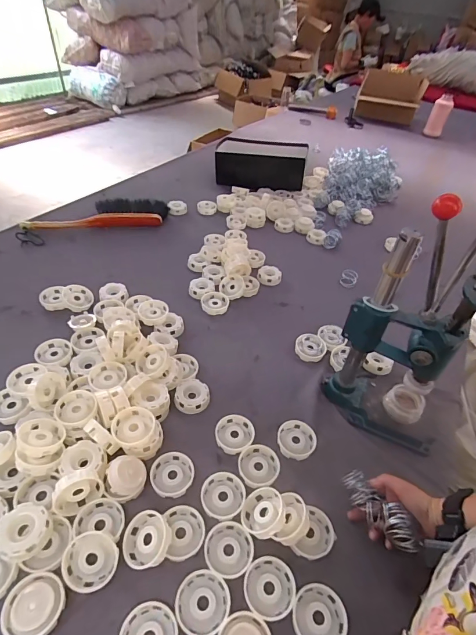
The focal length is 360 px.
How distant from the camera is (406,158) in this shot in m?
1.739

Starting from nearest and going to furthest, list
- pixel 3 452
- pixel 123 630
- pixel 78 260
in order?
1. pixel 123 630
2. pixel 3 452
3. pixel 78 260

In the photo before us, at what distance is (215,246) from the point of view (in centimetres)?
101.7

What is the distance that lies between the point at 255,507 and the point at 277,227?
0.839 metres

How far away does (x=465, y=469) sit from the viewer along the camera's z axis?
1031 millimetres

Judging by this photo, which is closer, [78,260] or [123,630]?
[123,630]

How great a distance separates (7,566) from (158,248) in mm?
808

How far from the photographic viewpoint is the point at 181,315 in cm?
82.1

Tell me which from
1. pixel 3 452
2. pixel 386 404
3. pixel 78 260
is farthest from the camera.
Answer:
pixel 78 260

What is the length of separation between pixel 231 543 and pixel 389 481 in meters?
0.240

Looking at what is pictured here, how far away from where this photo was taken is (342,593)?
47.1 cm

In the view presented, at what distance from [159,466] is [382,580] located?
1.161 feet

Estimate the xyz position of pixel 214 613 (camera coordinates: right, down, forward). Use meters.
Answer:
(-0.030, 0.373, 0.452)

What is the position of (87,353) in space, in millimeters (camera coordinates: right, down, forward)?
(-300, 71, 718)

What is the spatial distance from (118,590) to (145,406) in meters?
0.256

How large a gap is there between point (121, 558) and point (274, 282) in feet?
2.201

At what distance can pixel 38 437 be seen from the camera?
0.570 metres

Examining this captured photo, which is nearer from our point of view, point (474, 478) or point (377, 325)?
point (377, 325)

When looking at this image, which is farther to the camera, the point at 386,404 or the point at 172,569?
the point at 386,404

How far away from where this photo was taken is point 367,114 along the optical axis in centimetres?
198.7

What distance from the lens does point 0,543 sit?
460 mm

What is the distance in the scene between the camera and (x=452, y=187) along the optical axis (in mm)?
1761

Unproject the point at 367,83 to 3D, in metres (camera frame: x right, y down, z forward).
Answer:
(0.746, -1.354, 2.062)
